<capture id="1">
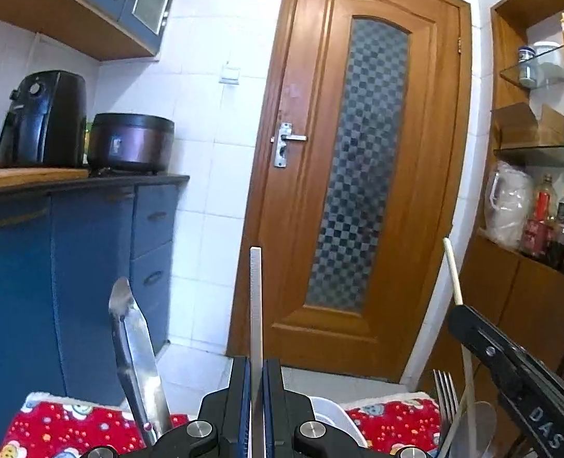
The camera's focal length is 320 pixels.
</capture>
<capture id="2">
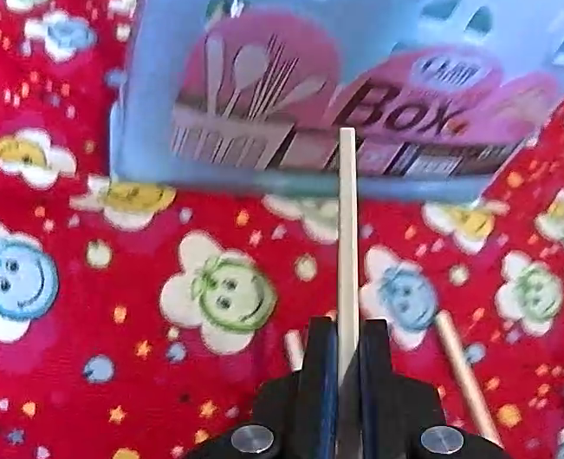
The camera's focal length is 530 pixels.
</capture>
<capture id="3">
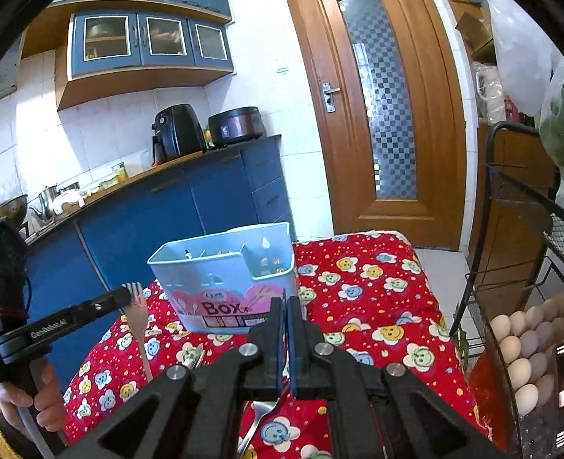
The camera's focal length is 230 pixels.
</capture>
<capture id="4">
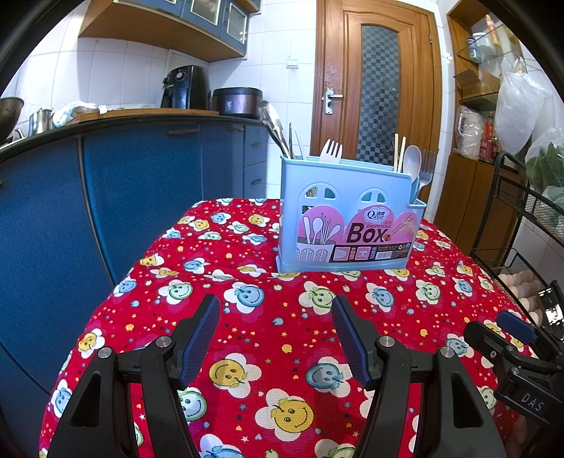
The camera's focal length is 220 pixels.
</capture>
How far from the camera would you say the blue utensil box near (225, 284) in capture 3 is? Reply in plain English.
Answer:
It's 0.3 m away.
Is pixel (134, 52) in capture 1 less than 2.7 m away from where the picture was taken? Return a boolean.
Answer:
True
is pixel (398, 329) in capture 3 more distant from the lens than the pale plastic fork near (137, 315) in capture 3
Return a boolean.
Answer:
True
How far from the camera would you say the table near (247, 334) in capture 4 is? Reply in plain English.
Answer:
I'd say 0.2 m.
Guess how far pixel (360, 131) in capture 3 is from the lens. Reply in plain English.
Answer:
I'd estimate 1.2 m.
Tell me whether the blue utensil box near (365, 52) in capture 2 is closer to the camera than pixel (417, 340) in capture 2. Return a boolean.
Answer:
True
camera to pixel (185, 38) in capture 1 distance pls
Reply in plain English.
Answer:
It's roughly 1.2 m from the lens.
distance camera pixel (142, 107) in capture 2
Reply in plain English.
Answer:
Depth: 0.2 m.
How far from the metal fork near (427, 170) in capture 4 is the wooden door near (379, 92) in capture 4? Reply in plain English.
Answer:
1.2 m
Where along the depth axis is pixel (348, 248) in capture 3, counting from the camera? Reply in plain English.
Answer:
I'd say 0.4 m.
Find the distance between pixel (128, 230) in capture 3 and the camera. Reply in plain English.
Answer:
About 0.6 m from the camera.
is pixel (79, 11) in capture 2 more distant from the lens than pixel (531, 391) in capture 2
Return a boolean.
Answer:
True
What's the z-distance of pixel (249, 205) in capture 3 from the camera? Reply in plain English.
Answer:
It's about 1.2 m away.
